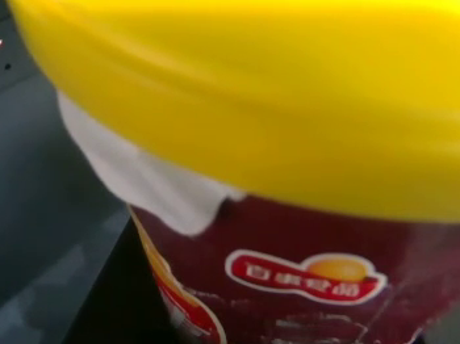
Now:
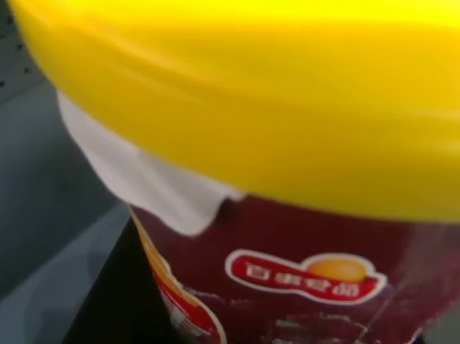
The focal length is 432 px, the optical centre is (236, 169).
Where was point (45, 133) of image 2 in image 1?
[52, 120]
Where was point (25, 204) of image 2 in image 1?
[32, 196]
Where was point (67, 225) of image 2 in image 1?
[76, 220]
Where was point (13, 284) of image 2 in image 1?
[20, 283]
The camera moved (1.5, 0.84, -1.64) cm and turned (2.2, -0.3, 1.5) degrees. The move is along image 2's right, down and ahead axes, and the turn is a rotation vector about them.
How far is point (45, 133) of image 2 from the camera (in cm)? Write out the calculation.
In image 1: (52, 120)
Lens distortion: small
Without the rotation = (52, 120) rotated by (-2.2, 0.3, -1.5) degrees = (54, 142)
Disparity in x = 54 - 45 = 9 px, too small to triangulate
Estimated depth: about 34.8 cm
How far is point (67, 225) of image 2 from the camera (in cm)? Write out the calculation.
In image 1: (76, 220)
Lens distortion: small
Without the rotation = (76, 220) rotated by (-2.2, 0.3, -1.5) degrees = (79, 241)
Disparity in y = 241 - 225 = 16 px
Pixels from centre = 241 - 169 = 72 px
Depth = (focal length * move down - pixels from centre * move ahead) / disparity = (432 * 0.84 - 72 * (-1.64)) / 16 = (362.88 - (-118.08)) / 16 = 480.96 / 16 = 30.1 cm
